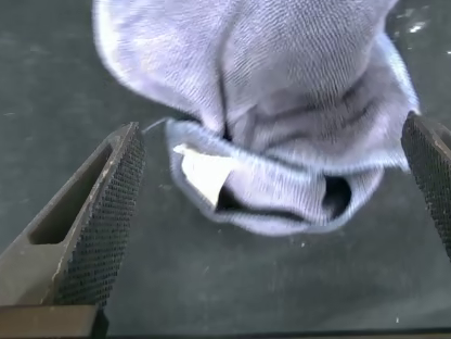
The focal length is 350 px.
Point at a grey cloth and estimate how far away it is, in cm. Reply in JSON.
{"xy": [241, 36], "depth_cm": 11.4}
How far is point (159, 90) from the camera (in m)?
0.130
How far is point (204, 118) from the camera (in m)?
0.137
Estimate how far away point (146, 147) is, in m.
0.188
